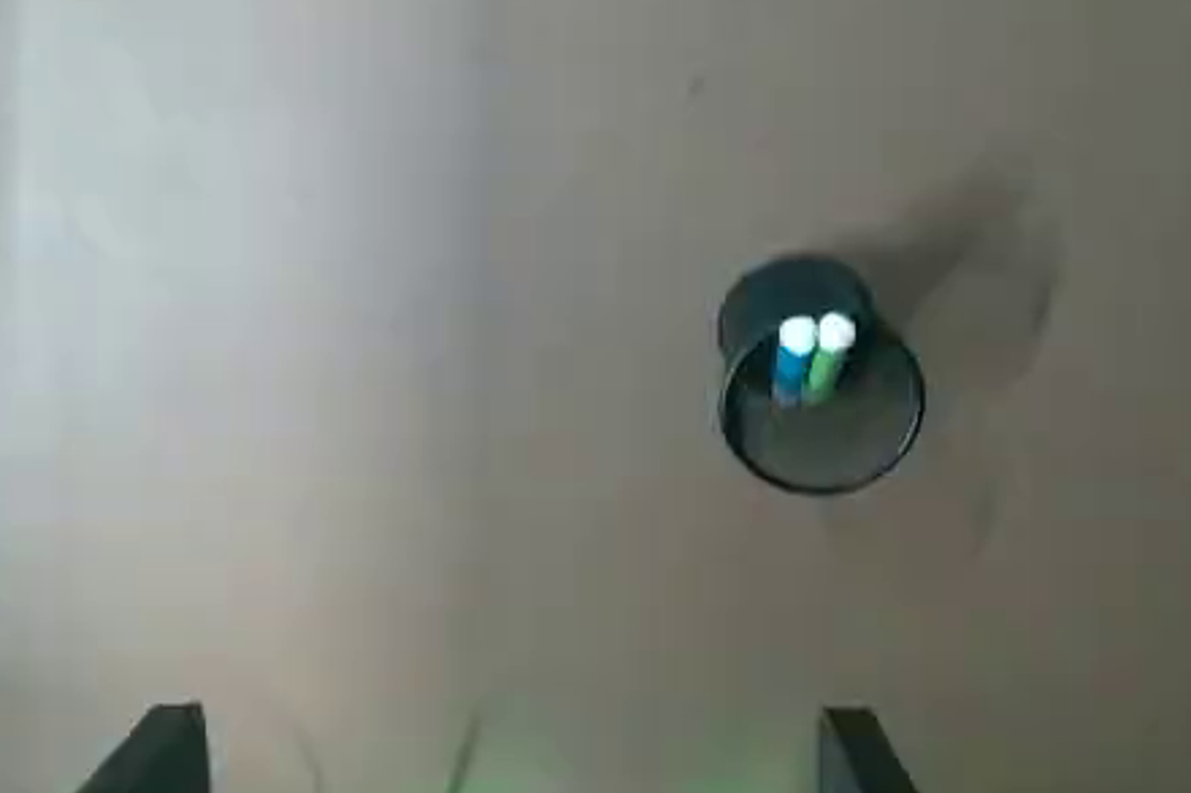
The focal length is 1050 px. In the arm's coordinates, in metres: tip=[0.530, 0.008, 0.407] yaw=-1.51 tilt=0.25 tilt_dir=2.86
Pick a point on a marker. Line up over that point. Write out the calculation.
Marker: at (799, 331)
Going straight down, the gripper lands at: (627, 188)
Offset right in the picture ≈ 0.078 m
Offset up in the picture ≈ -0.045 m
Picture right, in the arm's axes = (cos(yaw), sin(yaw)) = (cos(-1.51), sin(-1.51)) = (0.061, -0.998)
Picture up, in the arm's axes = (-sin(yaw), cos(yaw)) = (0.998, 0.061)
Move = offset right × picture right + offset up × picture up = 0.078 × (0.061, -0.998) + (-0.045) × (0.998, 0.061) = (-0.040, -0.081) m
New position = tip + move = (0.530, 0.008) + (-0.040, -0.081) = (0.490, -0.073) m
Length of the move = √((-0.040)² + (-0.081)²) = 0.090 m
Lined up to begin with (within 0.02 m)? 0.090 ≥ 0.02, so no
